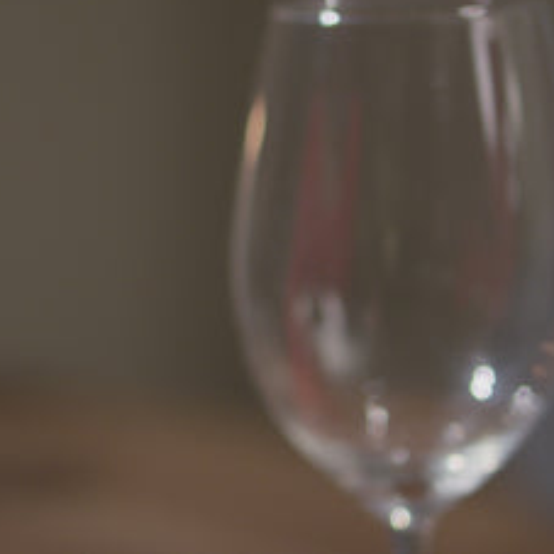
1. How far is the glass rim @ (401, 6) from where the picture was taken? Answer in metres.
approx. 0.577 m
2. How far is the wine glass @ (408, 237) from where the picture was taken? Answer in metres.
approx. 0.590 m
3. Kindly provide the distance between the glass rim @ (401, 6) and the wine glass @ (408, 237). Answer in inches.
approx. 2.1 in
